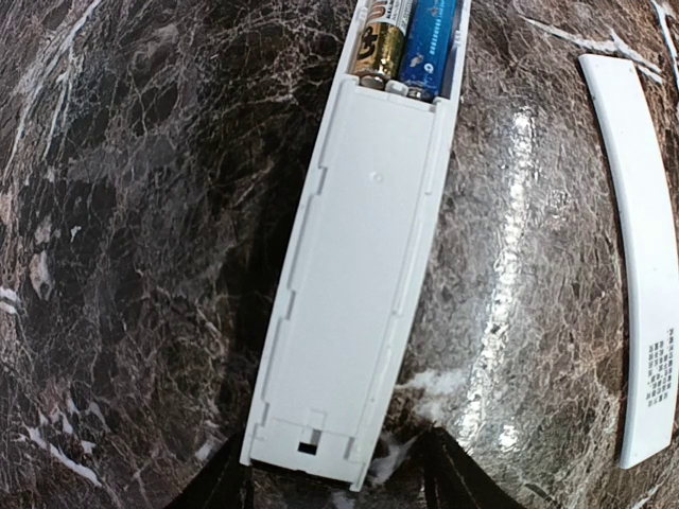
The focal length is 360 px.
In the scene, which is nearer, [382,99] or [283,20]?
[382,99]

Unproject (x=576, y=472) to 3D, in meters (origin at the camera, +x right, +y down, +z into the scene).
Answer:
(0.087, 0.077, 0.093)

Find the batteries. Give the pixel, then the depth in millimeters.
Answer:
[424,47], 74 millimeters

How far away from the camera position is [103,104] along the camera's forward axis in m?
0.100

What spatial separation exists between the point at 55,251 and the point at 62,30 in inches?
3.69

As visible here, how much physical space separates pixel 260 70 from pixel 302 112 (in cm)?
2.0

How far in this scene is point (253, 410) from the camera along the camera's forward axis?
0.242 ft

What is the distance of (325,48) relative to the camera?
0.098 metres

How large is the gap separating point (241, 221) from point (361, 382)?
5.3cm

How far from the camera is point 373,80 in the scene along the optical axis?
0.075 meters

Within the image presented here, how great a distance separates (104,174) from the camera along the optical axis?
0.099 metres

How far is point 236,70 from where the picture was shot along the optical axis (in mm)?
98

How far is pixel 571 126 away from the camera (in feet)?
0.312

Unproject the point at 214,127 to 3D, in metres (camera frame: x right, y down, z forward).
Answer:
(-0.034, -0.037, 0.098)

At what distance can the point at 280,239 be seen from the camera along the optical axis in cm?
9.7

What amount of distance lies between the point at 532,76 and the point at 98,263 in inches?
5.94

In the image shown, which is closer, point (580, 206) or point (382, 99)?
point (382, 99)

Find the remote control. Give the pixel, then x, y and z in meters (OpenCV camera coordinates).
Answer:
(361, 265), at (0.006, 0.002, 0.073)
